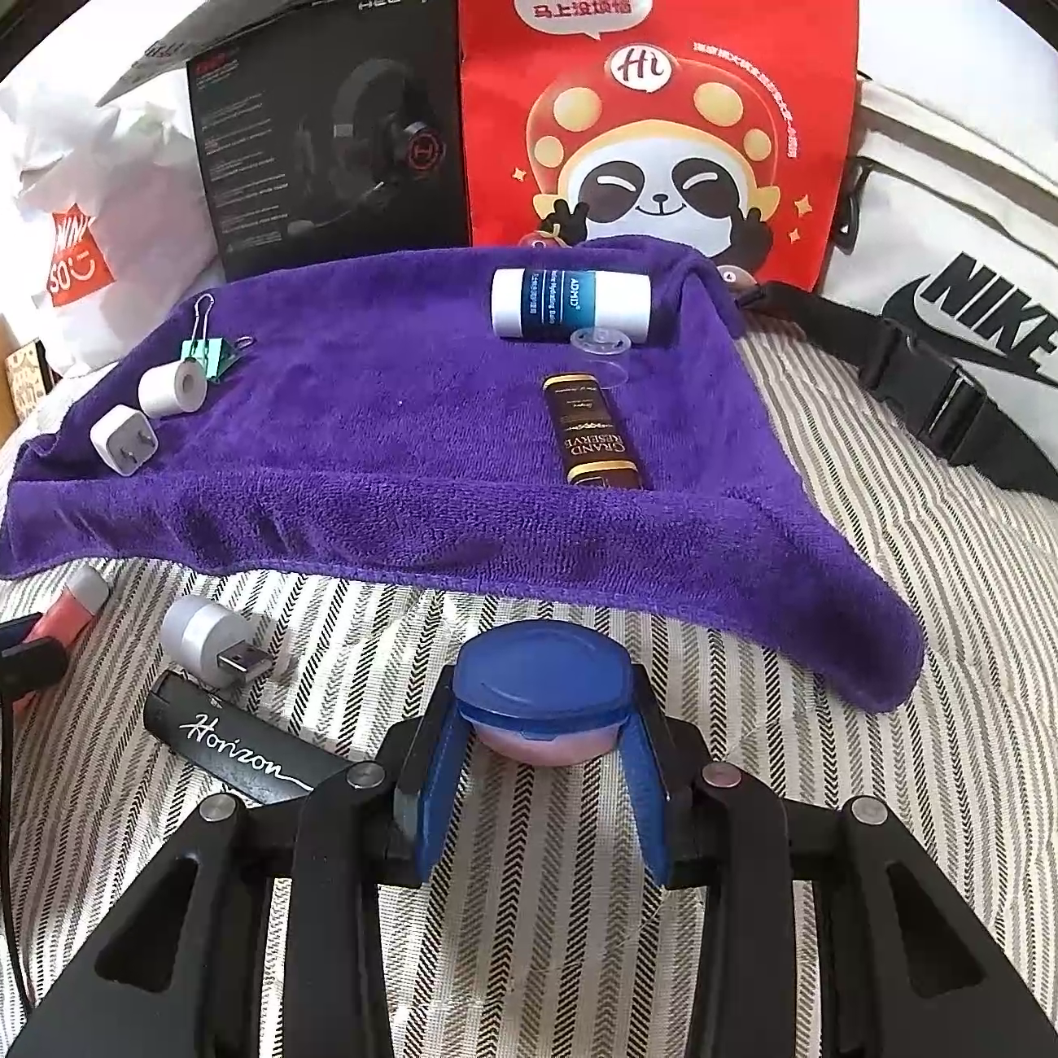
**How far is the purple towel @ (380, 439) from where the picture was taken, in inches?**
7.3 inches.

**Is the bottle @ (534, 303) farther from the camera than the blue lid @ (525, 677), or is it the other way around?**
The bottle.

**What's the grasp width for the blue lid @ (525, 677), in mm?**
37 millimeters.

